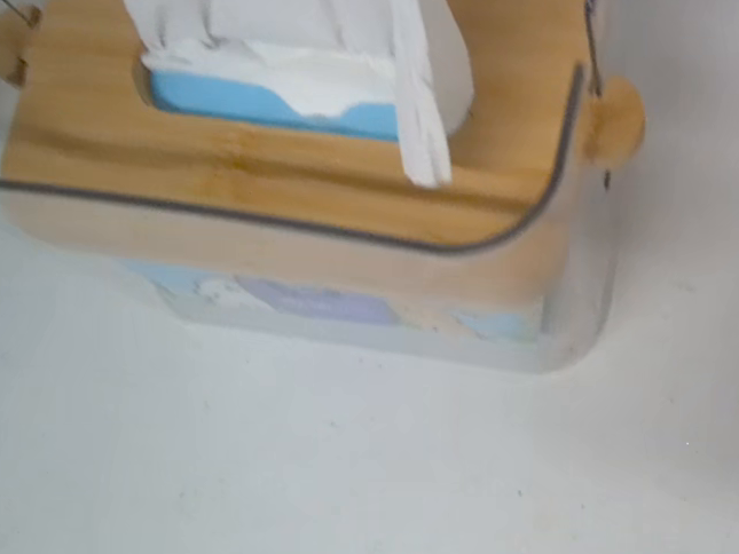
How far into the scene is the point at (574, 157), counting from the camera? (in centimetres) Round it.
20

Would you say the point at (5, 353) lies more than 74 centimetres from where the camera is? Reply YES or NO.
NO

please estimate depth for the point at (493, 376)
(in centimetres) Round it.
28

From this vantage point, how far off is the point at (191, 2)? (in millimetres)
270

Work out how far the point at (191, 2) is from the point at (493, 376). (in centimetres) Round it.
14

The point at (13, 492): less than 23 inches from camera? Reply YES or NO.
YES

